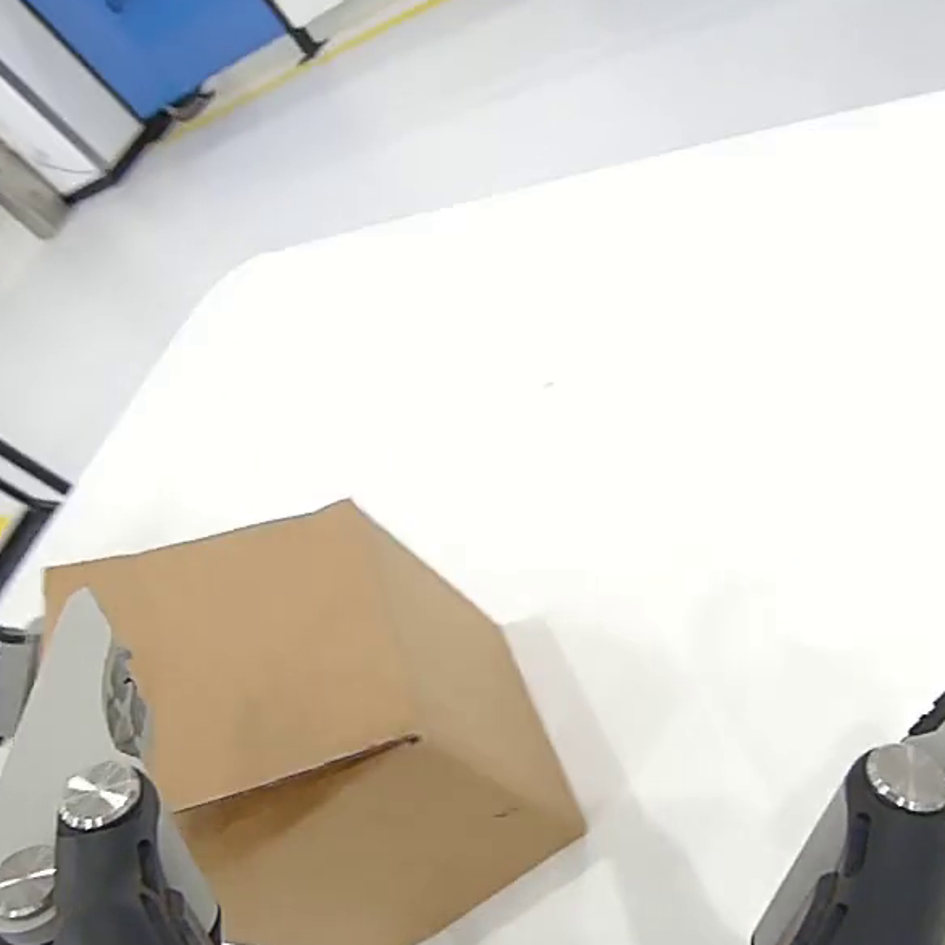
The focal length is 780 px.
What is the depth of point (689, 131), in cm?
148.9
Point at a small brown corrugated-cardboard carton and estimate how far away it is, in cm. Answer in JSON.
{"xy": [357, 766], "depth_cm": 16.0}
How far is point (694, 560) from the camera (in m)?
0.241
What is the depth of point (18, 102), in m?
3.272
